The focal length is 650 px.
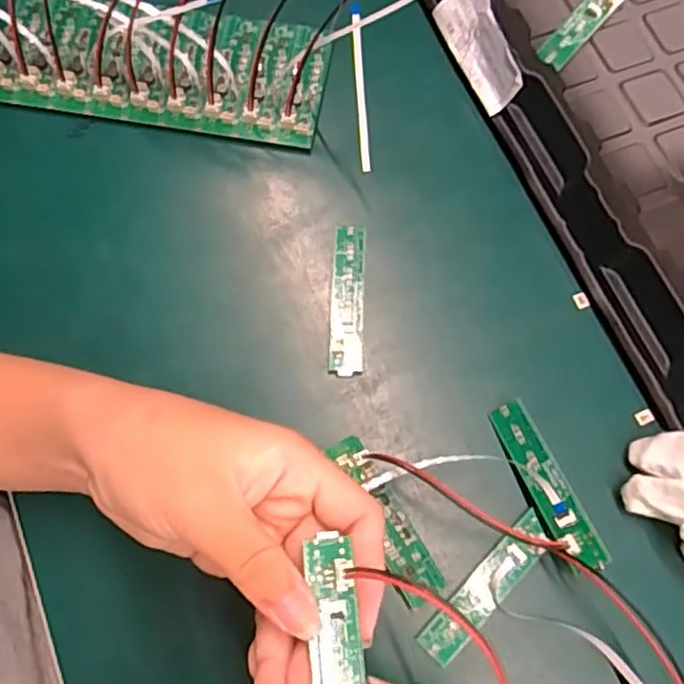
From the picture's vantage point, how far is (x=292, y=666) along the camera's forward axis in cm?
21.4

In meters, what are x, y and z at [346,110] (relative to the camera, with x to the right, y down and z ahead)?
(0.003, -0.134, 0.377)

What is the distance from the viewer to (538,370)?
0.346 m

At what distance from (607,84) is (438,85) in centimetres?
9.8

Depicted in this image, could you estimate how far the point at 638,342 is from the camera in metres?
0.338

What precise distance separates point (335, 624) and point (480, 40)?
31.9cm

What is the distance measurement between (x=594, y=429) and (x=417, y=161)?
179 millimetres

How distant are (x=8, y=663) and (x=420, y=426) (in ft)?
0.673

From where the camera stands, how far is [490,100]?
379 millimetres

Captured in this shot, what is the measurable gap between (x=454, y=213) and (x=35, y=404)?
0.244m

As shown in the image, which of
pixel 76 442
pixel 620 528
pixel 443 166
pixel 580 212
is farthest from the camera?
pixel 443 166

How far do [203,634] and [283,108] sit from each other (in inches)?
11.02

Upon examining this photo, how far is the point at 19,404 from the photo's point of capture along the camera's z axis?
0.245m

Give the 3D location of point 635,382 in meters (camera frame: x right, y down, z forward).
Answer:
(0.151, 0.021, 0.343)

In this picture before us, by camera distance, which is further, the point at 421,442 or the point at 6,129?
the point at 6,129

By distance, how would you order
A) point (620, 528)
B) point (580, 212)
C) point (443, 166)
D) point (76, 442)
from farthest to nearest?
point (443, 166)
point (580, 212)
point (620, 528)
point (76, 442)

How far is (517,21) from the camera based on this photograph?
363mm

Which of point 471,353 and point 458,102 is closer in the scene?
point 471,353

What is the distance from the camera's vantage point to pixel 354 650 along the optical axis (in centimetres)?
21.5

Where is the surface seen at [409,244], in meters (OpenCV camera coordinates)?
(0.037, -0.055, 0.364)

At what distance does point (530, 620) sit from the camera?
1.000ft

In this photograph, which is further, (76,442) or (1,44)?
(1,44)

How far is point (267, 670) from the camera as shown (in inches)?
8.53
